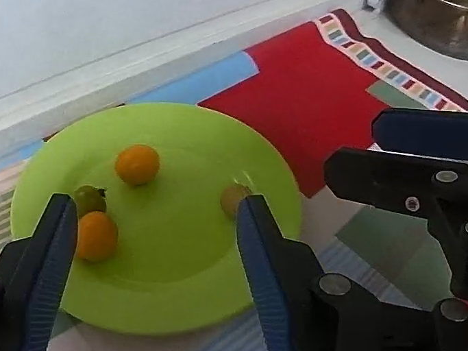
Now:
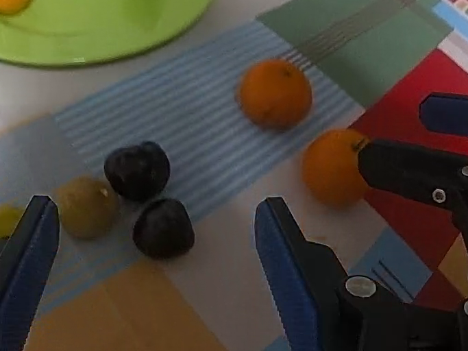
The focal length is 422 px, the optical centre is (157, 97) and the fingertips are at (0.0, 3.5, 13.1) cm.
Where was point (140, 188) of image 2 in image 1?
out of view
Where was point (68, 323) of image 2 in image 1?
out of view
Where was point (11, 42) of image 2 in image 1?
[111, 304]
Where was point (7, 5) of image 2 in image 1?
[93, 255]
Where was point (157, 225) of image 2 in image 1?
out of view
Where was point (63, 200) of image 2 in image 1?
out of view
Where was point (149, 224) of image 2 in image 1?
out of view
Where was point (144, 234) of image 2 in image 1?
out of view
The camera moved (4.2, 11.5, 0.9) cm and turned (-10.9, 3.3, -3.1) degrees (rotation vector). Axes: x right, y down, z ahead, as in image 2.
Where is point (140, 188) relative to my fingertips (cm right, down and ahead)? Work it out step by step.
In image 1: out of view, so can't triangulate
Depth by eye: about 19.0 cm
Right of the camera = (x - centre x) * depth / focal length = (140 - 157) * 19.0 / 422 = -0.8 cm
Down from the camera = (y - centre y) * depth / focal length = (188 - 97) * 19.0 / 422 = 4.1 cm
From the fingertips = (right, down, depth) - fingertips = (-0.8, 4.1, 19.0) - (0.0, 3.5, 13.1) = (-0.8, 0.6, 5.9) cm
If I closed now, would that point be between the fingertips? no
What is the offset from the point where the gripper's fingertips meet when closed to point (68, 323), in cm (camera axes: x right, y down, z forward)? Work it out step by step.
In image 1: out of view, so can't triangulate
Depth by eye: about 16.0 cm
Right of the camera: about -3.8 cm
Down from the camera: about 9.7 cm
From the fingertips = (right, down, depth) - fingertips = (-3.8, 9.7, 16.0) - (0.0, 3.5, 13.1) = (-3.8, 6.2, 2.9) cm
If I closed now, would that point be between the fingertips? no
